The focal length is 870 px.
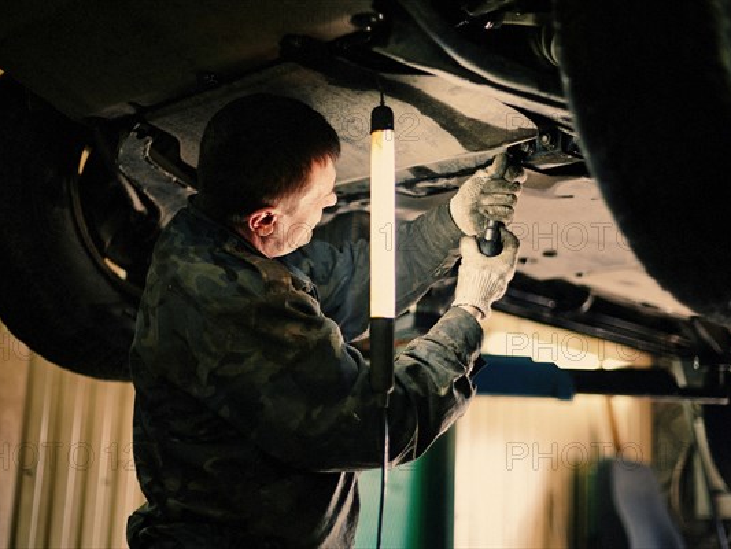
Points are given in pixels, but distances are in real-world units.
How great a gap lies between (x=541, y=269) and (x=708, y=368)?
91 centimetres

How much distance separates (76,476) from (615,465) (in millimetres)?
3545

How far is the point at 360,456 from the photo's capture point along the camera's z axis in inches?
58.6

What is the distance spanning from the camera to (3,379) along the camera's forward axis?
327 centimetres

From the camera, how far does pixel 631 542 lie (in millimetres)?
5225

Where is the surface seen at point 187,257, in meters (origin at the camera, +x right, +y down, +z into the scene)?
(-0.33, -0.03, 1.61)

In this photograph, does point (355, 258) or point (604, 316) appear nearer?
point (355, 258)

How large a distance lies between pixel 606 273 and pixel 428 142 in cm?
114

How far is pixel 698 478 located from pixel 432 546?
130 inches

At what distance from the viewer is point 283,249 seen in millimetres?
1796

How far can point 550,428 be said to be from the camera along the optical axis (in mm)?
5624

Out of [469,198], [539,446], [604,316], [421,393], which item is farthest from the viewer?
[539,446]

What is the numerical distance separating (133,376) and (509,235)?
2.72 ft

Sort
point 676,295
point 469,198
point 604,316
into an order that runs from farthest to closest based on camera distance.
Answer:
1. point 604,316
2. point 469,198
3. point 676,295

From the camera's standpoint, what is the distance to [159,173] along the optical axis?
81.4 inches

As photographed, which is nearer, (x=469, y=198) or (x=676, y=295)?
(x=676, y=295)

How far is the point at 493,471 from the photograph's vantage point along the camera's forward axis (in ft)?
16.5

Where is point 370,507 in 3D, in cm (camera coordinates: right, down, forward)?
(2, 89, 333)

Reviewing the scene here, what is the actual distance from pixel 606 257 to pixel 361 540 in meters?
1.48

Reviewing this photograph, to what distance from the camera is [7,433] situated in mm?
3259

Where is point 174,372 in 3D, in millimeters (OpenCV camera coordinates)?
(-347, 178, 1574)

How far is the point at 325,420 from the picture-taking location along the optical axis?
1.48 m

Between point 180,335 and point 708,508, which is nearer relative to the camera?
point 180,335
